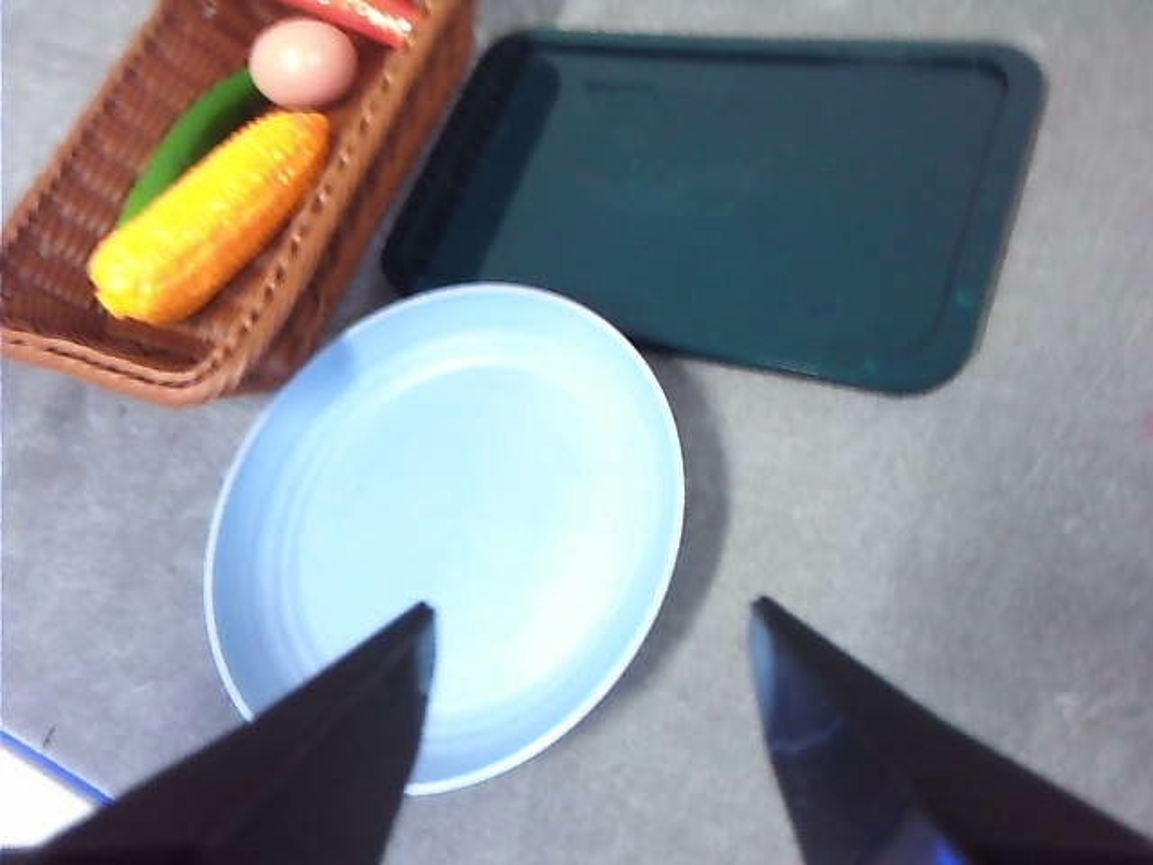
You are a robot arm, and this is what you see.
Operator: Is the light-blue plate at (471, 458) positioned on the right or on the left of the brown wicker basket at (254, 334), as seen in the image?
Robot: right
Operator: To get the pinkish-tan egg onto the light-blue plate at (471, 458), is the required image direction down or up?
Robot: down
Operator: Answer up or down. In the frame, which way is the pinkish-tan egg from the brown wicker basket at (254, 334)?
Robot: up
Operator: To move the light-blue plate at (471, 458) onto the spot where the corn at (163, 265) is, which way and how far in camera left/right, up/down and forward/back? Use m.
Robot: 0.143 to the left, 0.087 up, 0.026 forward
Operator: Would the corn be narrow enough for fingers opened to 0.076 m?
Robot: Yes
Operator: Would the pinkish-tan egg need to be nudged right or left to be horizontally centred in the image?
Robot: right
